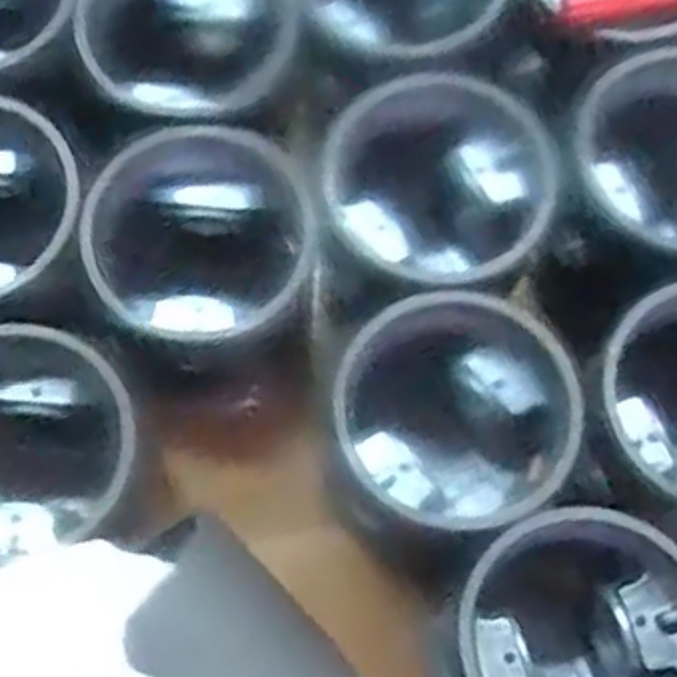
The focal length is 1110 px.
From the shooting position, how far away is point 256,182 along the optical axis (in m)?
0.463

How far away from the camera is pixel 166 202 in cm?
46.5

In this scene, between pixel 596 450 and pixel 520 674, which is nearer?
pixel 520 674

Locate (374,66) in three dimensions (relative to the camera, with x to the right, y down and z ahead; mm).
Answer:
(14, -111, 461)

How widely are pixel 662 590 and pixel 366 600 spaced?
0.449ft

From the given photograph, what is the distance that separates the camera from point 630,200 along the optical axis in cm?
47.2

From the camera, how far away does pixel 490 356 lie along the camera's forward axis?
1.445ft

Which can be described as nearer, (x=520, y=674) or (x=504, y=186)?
(x=520, y=674)

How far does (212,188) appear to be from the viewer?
0.463 metres

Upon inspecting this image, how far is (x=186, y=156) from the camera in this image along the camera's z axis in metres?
0.455

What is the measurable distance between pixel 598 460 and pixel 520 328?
0.065 meters

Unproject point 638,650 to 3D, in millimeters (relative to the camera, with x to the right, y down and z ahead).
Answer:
(109, 114, 405)

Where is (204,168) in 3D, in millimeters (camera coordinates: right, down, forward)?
(-55, -70, 459)

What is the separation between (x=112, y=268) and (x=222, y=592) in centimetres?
18.2

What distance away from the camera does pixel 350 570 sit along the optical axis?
19.55 inches

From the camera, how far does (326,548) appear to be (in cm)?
50.2

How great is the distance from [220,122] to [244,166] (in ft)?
0.067

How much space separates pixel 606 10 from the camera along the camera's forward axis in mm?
469

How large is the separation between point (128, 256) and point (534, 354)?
177mm

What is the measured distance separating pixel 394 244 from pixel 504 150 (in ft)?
0.204
